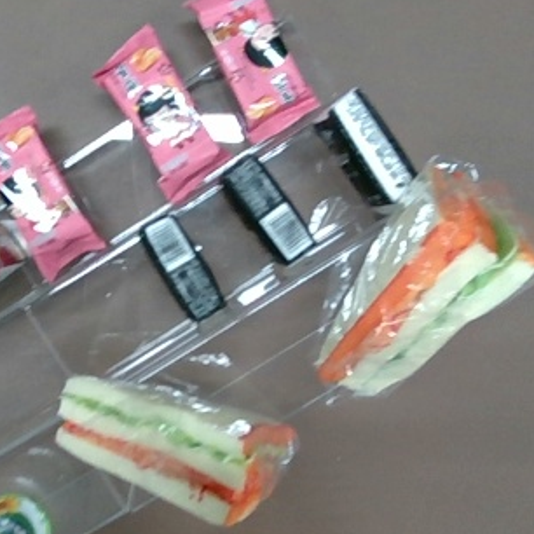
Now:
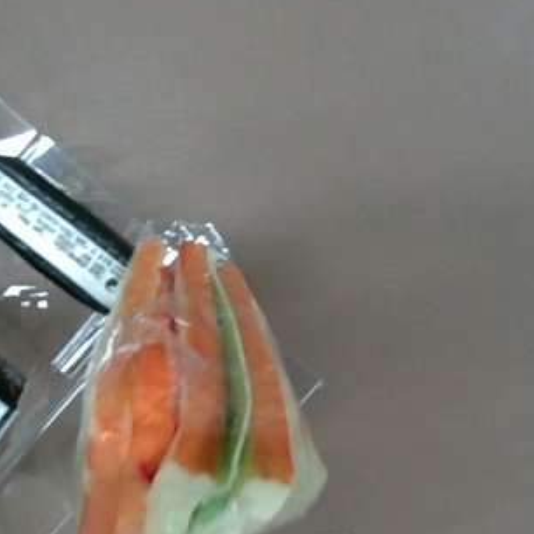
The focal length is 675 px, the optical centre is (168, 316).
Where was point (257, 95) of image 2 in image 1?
[484, 110]
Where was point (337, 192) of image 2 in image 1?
[519, 195]
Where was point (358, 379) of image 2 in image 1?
[493, 332]
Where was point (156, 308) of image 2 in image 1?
[459, 187]
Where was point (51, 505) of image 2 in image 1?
[251, 353]
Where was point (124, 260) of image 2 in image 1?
[411, 174]
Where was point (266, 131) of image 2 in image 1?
[482, 137]
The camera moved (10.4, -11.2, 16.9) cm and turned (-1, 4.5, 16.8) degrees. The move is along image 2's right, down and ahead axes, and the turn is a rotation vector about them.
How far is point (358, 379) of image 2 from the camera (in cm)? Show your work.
Same point in image 1: (493, 332)
Lens distortion: small
With the camera's turn undone = (493, 332) rotated by (1, -4.5, -16.8) degrees = (420, 236)
Shift in y = 236 − 379 = -143 px
Pixels from centre = 236 − 316 = -80 px
Depth = (focal length × move down − pixels from centre × move ahead) ÷ shift = (675 × (-11.2) − (-80) × 16.9) ÷ (-143) = (-7560 − (-1352)) ÷ (-143) = -6208 ÷ (-143) = 43.4 cm
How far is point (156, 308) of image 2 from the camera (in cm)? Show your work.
Same point in image 1: (459, 187)
Lens distortion: small
With the camera's turn undone = (459, 187) rotated by (1, -4.5, -16.8) degrees = (350, 109)
Shift in y = 109 − 308 = -199 px
Pixels from centre = 109 − 316 = -207 px
Depth = (focal length × move down − pixels from centre × move ahead) ÷ shift = (675 × (-11.2) − (-207) × 16.9) ÷ (-199) = (-7560 − (-3498.3)) ÷ (-199) = -4061.7 ÷ (-199) = 20.4 cm
